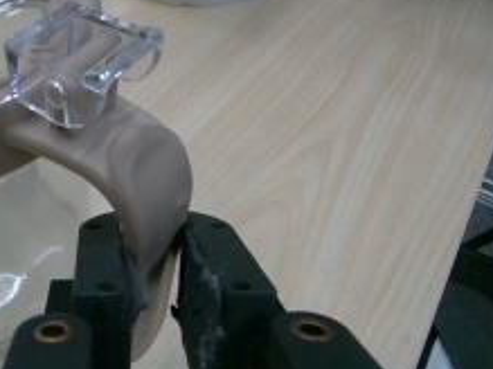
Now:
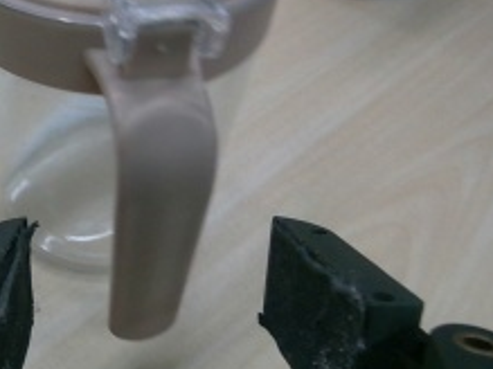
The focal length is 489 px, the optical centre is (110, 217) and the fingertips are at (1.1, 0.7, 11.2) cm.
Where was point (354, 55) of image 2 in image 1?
[194, 68]
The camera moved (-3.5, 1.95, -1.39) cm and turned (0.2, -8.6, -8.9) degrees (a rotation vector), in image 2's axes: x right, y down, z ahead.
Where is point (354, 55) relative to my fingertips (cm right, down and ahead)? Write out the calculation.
In image 1: (194, 68)
Lens distortion: small
With the camera's turn undone = (194, 68) rotated by (-0.2, 8.6, 8.9) degrees = (295, 85)
Disparity in x = 295 − 354 = -59 px
Pixels from centre = 295 − 110 = 185 px
Depth = (focal length × move right − pixels from centre × move ahead) ÷ disparity = (489 × (-3.5) − 185 × (-1.39)) ÷ (-59) = (-1711.5 − (-257.15)) ÷ (-59) = -1454.35 ÷ (-59) = 24.6 cm
Right of the camera = (x − centre x) × depth ÷ focal length = (354 − 110) × 24.6 ÷ 489 = 12.3 cm
Down from the camera = (y − centre y) × depth ÷ focal length = (55 − 217) × 24.6 ÷ 489 = -8.1 cm
Offset = (right, down, depth) − fingertips = (12.3, -8.1, 24.6) − (1.1, 0.7, 11.2) = (11.2, -8.8, 13.4) cm
Is that point where the fingertips would close? no
